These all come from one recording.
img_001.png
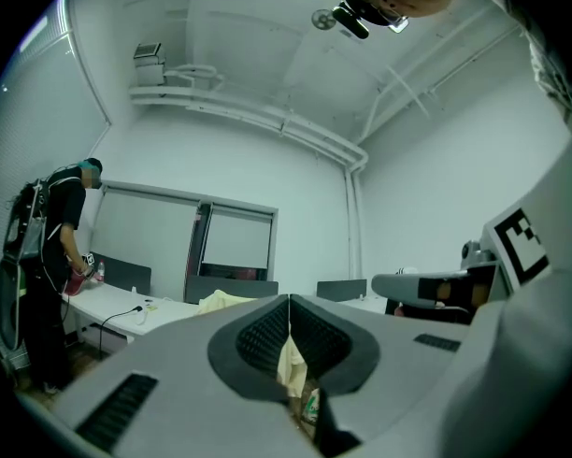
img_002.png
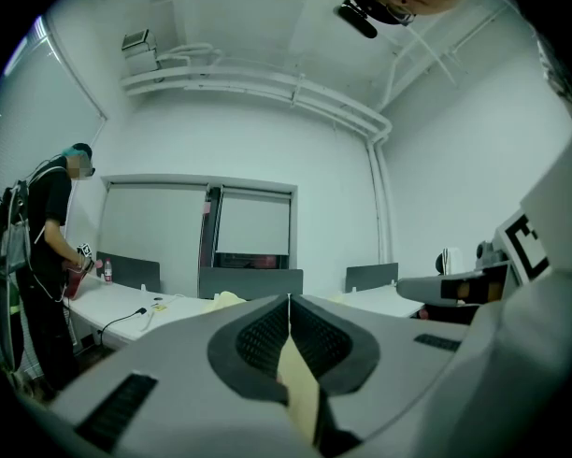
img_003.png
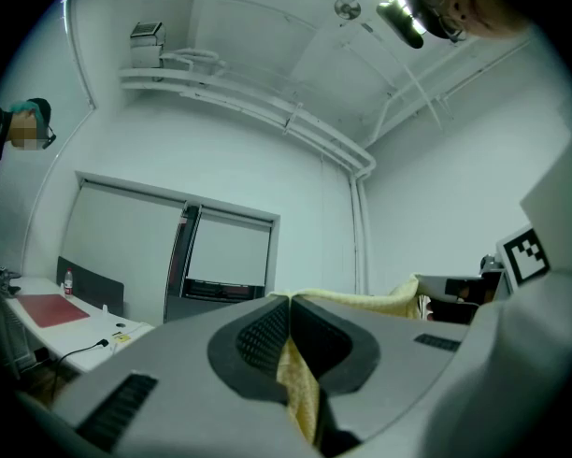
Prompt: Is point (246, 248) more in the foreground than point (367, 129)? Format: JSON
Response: {"answer": true}

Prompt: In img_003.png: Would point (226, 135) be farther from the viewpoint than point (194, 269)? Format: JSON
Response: {"answer": true}

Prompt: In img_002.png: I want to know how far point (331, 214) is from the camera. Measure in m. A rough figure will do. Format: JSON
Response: {"answer_m": 1.3}

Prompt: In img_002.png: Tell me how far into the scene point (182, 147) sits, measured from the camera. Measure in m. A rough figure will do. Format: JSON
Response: {"answer_m": 1.1}

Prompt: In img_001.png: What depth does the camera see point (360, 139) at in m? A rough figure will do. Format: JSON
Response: {"answer_m": 1.8}

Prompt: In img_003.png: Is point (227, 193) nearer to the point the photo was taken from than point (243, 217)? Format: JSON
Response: {"answer": true}

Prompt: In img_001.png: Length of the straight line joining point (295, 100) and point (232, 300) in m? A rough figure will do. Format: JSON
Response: {"answer_m": 2.5}

